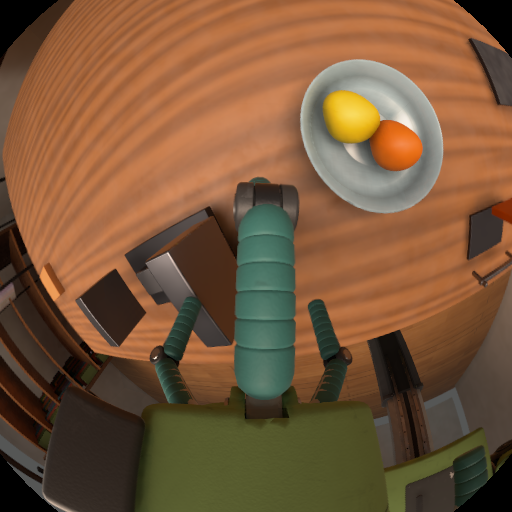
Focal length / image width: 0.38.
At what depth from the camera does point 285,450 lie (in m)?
0.023

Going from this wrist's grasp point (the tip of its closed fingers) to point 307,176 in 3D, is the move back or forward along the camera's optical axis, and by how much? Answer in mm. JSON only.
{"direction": "forward", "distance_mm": 97}

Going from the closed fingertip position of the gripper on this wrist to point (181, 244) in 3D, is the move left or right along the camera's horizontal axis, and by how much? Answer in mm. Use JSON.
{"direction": "left", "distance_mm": 56}

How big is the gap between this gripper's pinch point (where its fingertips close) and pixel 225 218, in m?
0.163

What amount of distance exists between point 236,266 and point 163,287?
93 mm

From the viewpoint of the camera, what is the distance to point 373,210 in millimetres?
183

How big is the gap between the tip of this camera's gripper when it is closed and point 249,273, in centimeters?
9.1

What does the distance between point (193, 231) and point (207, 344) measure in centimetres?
10.5

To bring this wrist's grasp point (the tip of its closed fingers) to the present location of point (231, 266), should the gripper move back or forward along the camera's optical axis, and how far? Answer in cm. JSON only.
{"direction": "forward", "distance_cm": 7.7}

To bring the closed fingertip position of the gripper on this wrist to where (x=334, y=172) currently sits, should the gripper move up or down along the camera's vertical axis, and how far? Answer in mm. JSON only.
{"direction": "up", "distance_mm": 110}

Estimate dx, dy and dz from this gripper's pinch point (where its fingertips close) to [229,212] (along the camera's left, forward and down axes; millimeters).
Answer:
(36, 138, -74)

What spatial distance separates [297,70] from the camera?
6.40 inches

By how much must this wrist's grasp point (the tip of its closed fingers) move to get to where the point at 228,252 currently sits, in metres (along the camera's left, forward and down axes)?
(0.029, 0.081, -0.016)

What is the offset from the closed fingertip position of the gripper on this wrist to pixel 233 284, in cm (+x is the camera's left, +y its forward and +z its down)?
(2.2, 6.9, 1.7)

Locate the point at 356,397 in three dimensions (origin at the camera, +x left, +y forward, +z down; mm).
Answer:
(-1443, 2017, 2032)

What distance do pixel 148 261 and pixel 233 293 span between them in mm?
91

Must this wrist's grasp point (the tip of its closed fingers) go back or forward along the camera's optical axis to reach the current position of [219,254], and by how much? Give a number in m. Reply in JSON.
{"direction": "forward", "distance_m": 0.061}

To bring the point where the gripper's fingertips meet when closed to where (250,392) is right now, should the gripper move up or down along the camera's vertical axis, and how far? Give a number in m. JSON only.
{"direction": "down", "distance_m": 0.016}

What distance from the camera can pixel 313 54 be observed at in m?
0.146

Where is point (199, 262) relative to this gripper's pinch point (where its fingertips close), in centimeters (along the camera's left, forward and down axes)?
(4.6, 2.6, -0.7)
